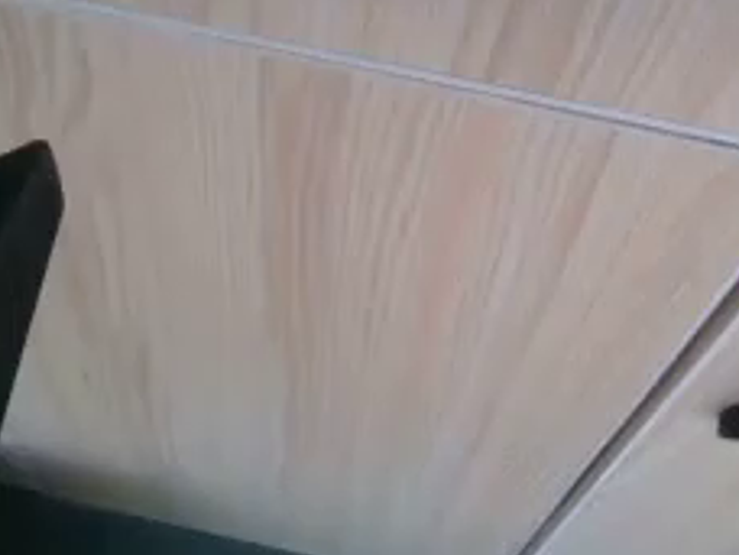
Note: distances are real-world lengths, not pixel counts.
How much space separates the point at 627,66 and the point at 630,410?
0.918 ft

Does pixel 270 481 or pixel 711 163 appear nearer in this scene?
pixel 711 163

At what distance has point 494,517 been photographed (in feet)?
2.67

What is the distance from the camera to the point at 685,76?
352 millimetres

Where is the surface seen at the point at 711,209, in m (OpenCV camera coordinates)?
(0.134, -0.027, 0.413)

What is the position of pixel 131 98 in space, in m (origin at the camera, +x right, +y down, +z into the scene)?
(-0.096, -0.073, 0.432)

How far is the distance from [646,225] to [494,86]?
0.329 feet

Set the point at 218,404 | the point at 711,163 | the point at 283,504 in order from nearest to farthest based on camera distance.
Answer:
the point at 711,163, the point at 218,404, the point at 283,504

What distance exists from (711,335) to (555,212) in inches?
4.46

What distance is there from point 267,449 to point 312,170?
1.238 ft

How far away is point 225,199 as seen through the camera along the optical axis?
48.4 cm

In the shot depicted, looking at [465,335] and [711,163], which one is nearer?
[711,163]

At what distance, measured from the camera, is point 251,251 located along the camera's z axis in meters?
0.52

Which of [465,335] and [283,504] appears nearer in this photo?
[465,335]

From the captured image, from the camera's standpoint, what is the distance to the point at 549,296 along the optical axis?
1.647 feet

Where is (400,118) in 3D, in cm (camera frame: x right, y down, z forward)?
(1.2, -6.1, 40.5)

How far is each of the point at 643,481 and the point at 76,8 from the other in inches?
18.13

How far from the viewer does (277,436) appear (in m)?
0.76

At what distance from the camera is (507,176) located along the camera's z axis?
1.390ft

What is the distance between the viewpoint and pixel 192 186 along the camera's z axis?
48.2 cm

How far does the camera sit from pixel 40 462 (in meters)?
0.99

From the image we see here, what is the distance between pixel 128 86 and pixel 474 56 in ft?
0.47

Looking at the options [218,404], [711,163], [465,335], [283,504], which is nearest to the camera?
[711,163]
